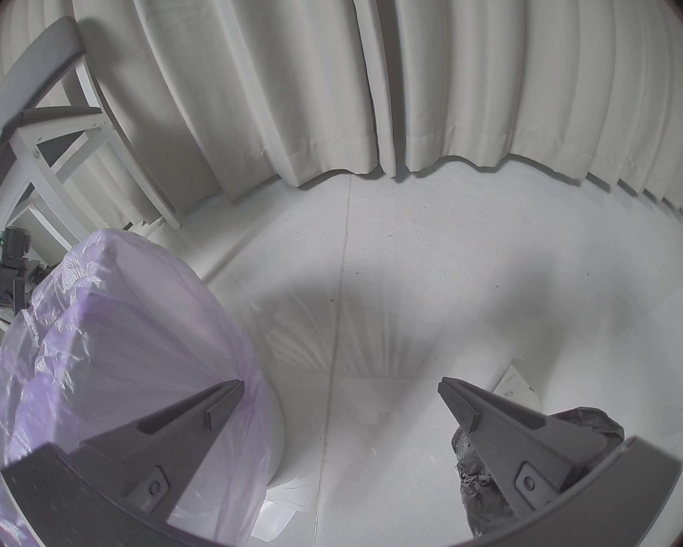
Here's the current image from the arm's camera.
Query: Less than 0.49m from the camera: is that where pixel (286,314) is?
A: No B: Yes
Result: B
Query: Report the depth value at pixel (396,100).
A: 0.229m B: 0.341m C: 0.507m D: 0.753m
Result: B
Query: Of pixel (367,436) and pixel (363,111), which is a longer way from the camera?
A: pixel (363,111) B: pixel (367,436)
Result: A
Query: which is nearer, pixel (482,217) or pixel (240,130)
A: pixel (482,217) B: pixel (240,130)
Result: A
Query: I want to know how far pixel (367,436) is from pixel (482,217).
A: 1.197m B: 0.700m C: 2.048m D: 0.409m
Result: D
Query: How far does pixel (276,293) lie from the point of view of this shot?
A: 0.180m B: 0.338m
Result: B
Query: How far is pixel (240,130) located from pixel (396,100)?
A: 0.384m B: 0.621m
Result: A
